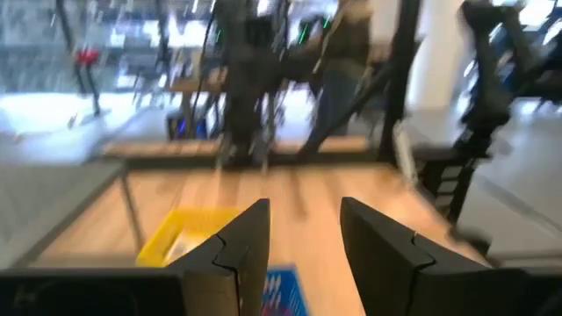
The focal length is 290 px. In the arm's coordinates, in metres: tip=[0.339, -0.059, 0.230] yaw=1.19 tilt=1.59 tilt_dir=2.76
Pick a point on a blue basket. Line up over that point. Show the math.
Blue basket: at (284, 298)
Where the gripper would land: below the image
Gap right in the image ≈ -0.009 m
Gap up in the image ≈ 0.160 m
Image right, in the arm's axes = (cos(yaw), sin(yaw)) = (cos(1.19), sin(1.19)) = (0.372, 0.928)
Image up, in the arm's axes = (-sin(yaw), cos(yaw)) = (-0.928, 0.372)
Move = gap right × image right + gap up × image up = -0.009 × (0.372, 0.928) + 0.160 × (-0.928, 0.372) = (-0.152, 0.051) m
Target = tip + move = (0.339, -0.059) + (-0.152, 0.051) = (0.187, -0.008) m
Distance to move = √((-0.152)² + 0.051²) = 0.160 m
Lined up before the move (within 0.02 m)? 0.160 ≥ 0.02, so no
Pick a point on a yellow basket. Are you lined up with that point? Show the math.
Yellow basket: at (199, 222)
Where the gripper would land: below the image
Gap right in the image ≈ -0.132 m
Gap up in the image ≈ 0.266 m
Image right, in the arm's axes = (cos(yaw), sin(yaw)) = (cos(1.19), sin(1.19)) = (0.372, 0.928)
Image up, in the arm's axes = (-sin(yaw), cos(yaw)) = (-0.928, 0.372)
Move = gap right × image right + gap up × image up = -0.132 × (0.372, 0.928) + 0.266 × (-0.928, 0.372) = (-0.296, -0.024) m
Target = tip + move = (0.339, -0.059) + (-0.296, -0.024) = (0.043, -0.083) m
Distance to move = √((-0.296)² + (-0.024)²) = 0.297 m
Lined up (within 0.02 m)? 0.297 ≥ 0.02, so no
